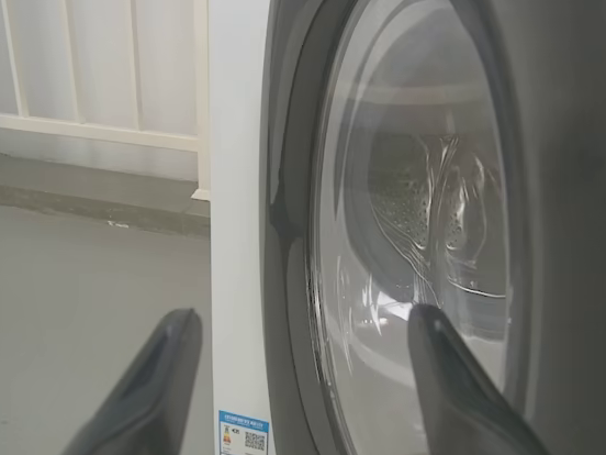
### How far away from the viewer does point (x=227, y=251) sit, in metres? No need to be exact.
0.57

### How far does the camera sit from point (x=166, y=165), in metres? No need to be exact.
1.43

### From the camera, how far is point (x=175, y=104), in metres? No need to be exact.
1.30

### Report the depth value at point (x=25, y=302). Answer in metres. No need to be exact.
1.09

